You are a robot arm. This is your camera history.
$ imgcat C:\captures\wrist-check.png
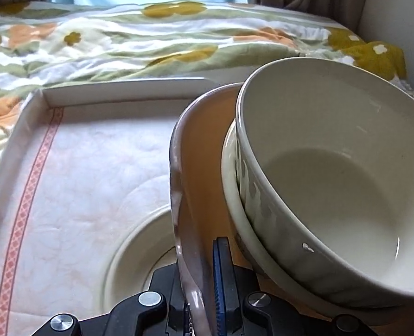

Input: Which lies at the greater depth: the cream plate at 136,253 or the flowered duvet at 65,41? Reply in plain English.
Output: The flowered duvet sits farther back.
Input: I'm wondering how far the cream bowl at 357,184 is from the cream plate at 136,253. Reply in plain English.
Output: Best guess: 16.8 centimeters.
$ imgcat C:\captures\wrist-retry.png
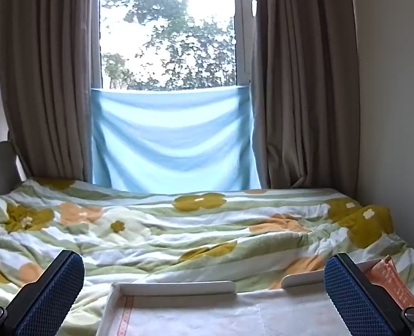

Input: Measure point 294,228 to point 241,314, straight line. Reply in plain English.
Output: About 71.8 centimeters.
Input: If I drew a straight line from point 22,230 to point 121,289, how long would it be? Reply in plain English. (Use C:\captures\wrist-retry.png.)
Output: Just about 78.1 centimeters.
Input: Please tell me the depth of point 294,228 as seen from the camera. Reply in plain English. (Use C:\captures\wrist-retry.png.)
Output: Around 117.3 centimeters.
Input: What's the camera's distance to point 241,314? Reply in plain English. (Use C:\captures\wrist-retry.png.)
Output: Its depth is about 52.5 centimeters.
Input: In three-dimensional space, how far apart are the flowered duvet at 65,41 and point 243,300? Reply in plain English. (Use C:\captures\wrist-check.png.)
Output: approx 105.5 centimeters
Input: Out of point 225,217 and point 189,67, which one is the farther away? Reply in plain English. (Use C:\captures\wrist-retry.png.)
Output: Looks like point 189,67.
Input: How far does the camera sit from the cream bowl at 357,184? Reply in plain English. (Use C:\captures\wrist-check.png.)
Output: It's about 13.8 centimeters away.
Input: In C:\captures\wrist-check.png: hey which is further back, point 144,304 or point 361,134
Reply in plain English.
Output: Point 361,134, it's more distant.
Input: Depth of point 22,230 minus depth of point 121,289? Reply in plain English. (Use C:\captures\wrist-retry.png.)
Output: It's 47.5 centimeters deeper.
